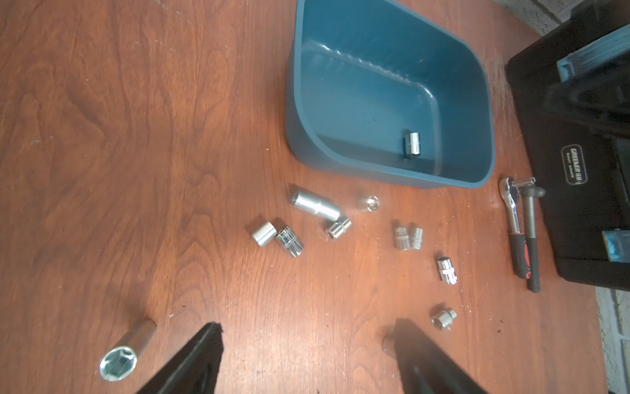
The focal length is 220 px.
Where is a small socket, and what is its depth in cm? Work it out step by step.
Position in the image: (342, 225)
Opposite edges: (329, 237), (349, 219)
Size in the image = sqrt((349 - 329)^2 + (237 - 219)^2) = 27 px
Actual size: about 2.7 cm
Distance from the camera = focal length * actual size / size in the image = 220 * 2.7 / 27 = 22.0 cm
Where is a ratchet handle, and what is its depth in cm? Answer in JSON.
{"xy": [517, 237], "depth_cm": 34.5}
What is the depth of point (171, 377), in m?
0.063
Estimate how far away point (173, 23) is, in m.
0.204
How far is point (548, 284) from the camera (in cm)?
38.2
